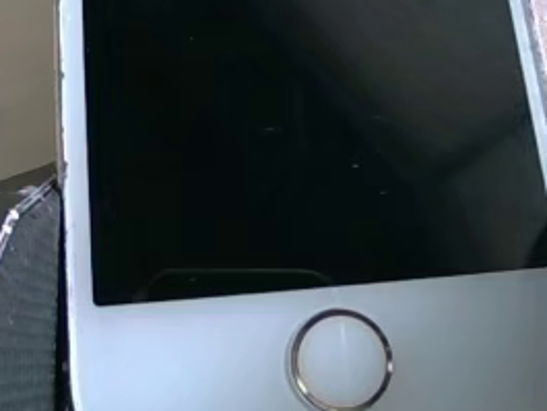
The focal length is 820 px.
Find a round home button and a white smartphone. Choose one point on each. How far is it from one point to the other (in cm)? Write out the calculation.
Round home button: at (341, 362), depth: about 8.4 cm
White smartphone: at (323, 242), depth: about 8.8 cm
Offset in the image plane: about 1.2 cm
Depth offset = 8.8 - 8.4 = 0.4 cm
Total distance = sqrt(offset in the image plane^2 + depth offset^2) = sqrt(1.2^2 + 0.4^2) = 1.3 cm
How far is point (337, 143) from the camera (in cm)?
9.1
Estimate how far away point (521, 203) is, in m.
0.090
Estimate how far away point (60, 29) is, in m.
0.093
